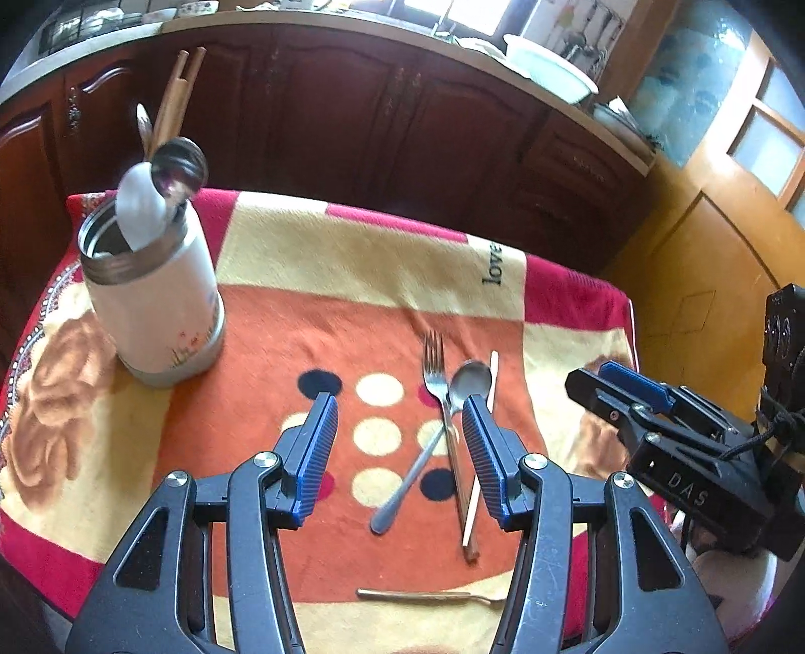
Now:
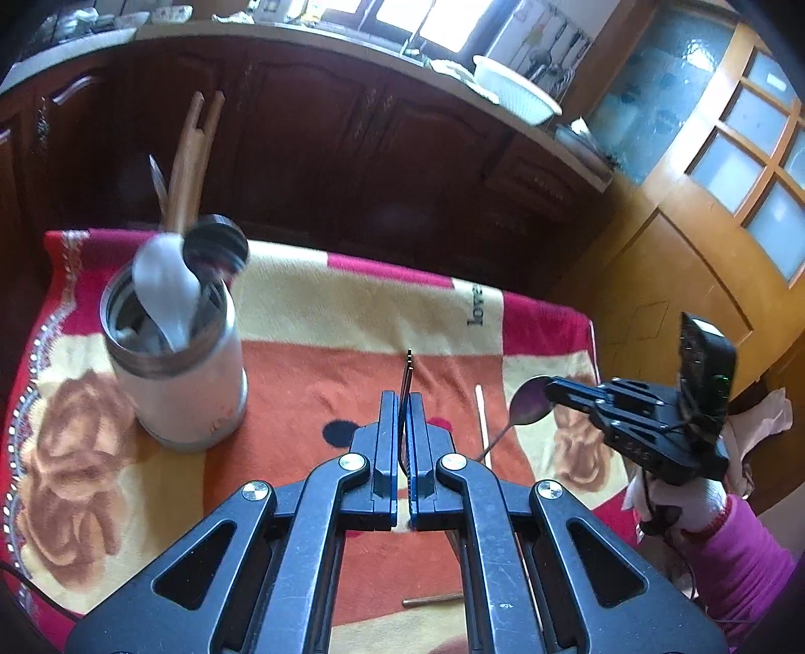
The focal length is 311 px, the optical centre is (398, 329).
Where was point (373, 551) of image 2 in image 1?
[332, 522]
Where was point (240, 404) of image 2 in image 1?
[210, 339]
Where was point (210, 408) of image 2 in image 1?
[168, 331]
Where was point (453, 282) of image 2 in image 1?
[467, 237]
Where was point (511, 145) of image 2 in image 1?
[547, 123]
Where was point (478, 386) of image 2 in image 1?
[494, 352]
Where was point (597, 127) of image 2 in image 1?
[637, 110]
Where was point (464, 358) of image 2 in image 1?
[476, 320]
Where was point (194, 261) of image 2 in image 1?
[157, 178]
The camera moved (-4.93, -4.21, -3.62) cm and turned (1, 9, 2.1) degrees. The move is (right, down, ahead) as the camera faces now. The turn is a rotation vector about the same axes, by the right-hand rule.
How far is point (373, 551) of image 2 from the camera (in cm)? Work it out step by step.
Match in image 1: (332, 522)
Lens distortion: too large to triangulate
Estimated depth ≈ 21.0 cm
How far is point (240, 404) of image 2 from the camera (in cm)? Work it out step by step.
Match in image 1: (210, 339)
Lens distortion: too large to triangulate
Estimated depth ≈ 22.0 cm
